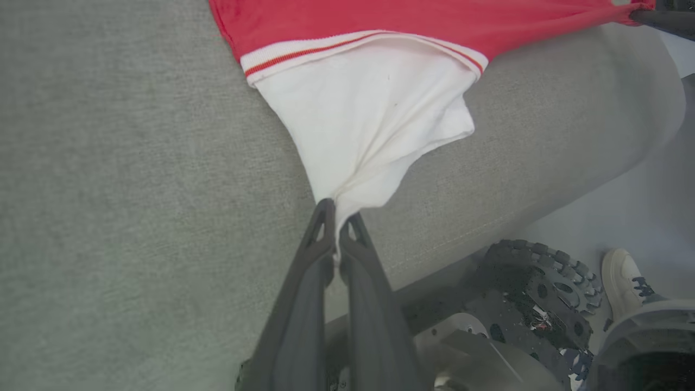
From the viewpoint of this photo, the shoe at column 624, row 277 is 0.84m away.
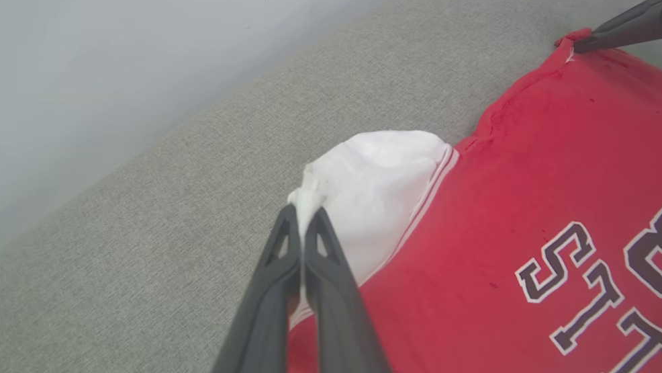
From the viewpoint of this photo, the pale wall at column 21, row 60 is 0.31m away.
